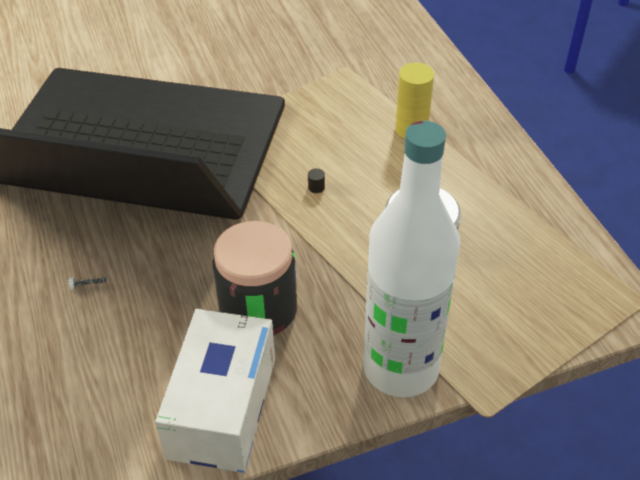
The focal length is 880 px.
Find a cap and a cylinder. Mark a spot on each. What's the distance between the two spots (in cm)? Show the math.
Cap: pixel (316, 180), depth ≈ 102.3 cm
Cylinder: pixel (413, 95), depth ≈ 105.2 cm
Gap across the image ≈ 15.6 cm
Depth gap = 105.2 − 102.3 = 2.9 cm
Straight-line distance = √(gap across the image² + depth gap²) = √(15.6² + 2.9²) = 15.9 cm
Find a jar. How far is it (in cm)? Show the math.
Pixel: (256, 273)
Opposite edges: (252, 221), (256, 317)
Size in the image = √((256 − 252)² + (317 − 221)²) = 96 px
Actual size ≈ 9.5 cm
Depth = focal length × actual size / size in the image = 880 × 9.5 / 96 = 87.1 cm
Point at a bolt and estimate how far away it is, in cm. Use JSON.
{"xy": [84, 282], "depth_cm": 94.1}
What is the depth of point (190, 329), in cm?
82.4
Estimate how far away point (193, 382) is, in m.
0.784
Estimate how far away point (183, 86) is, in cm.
116.1
